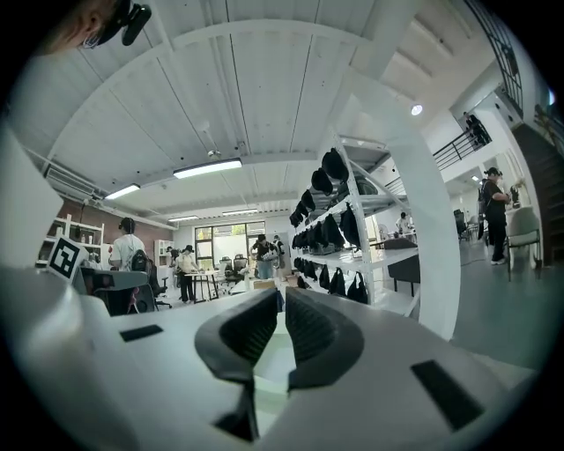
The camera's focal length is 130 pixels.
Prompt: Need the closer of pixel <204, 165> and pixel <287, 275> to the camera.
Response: pixel <204, 165>

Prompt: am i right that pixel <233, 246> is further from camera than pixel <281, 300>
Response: yes

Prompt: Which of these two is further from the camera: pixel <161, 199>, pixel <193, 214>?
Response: pixel <193, 214>

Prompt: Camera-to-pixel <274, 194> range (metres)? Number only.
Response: 4.12

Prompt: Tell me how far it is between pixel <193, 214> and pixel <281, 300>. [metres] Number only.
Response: 4.14

